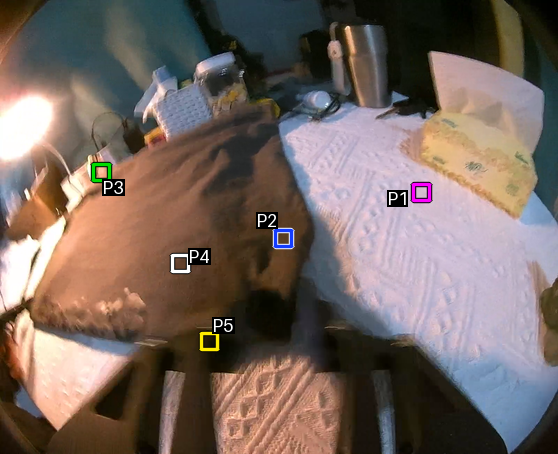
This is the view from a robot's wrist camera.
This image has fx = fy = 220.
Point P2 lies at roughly 6 in from the camera.
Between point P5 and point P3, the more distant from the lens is point P3.
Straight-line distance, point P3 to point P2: 19 in.
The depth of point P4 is 6 in.
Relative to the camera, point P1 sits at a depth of 6 in.
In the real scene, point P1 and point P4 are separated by 8 in, point to point.
